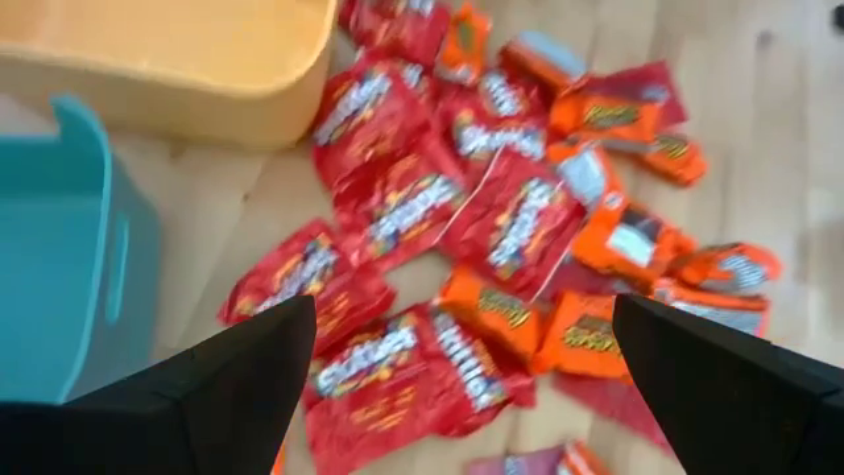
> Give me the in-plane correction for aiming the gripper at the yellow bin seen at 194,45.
Move the gripper 16.4 cm left and 8.2 cm up.
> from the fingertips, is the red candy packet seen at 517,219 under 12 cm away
nope
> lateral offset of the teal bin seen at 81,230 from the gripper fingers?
Probably 20.4 cm left.
